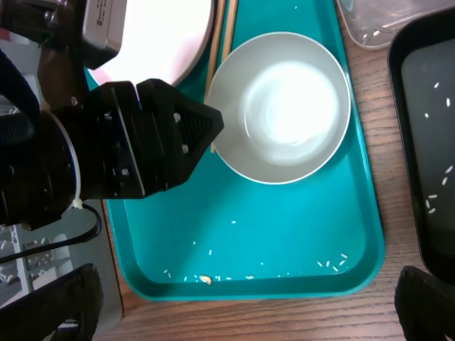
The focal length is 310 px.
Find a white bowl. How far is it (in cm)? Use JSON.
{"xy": [279, 94], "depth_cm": 28.4}
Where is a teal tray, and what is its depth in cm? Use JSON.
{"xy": [229, 227], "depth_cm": 32.0}
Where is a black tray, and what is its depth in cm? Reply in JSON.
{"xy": [446, 47], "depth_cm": 23.1}
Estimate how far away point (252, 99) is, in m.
0.29
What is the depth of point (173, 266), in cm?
35.5
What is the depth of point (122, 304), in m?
0.40
